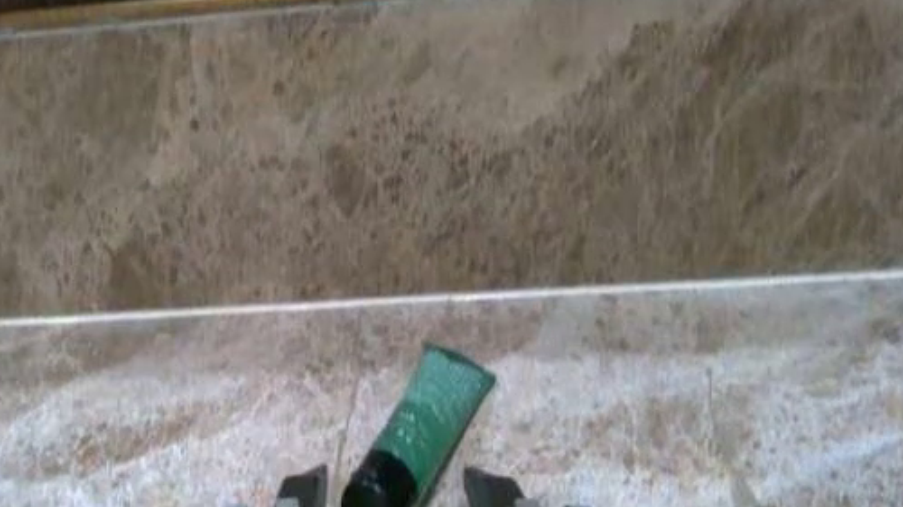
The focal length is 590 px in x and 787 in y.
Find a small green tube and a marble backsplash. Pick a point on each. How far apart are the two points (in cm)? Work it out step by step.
Small green tube: pixel (414, 435), depth ≈ 22.7 cm
Marble backsplash: pixel (363, 152), depth ≈ 30.0 cm
Offset in the image plane ≈ 9.8 cm
Depth offset = 30.0 - 22.7 = 7.3 cm
Straight-line distance = √(offset in the image plane² + depth offset²) = √(9.8² + 7.3²) = 12.2 cm
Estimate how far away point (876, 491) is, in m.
0.219
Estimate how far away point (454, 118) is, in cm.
29.3
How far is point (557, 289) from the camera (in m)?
0.319
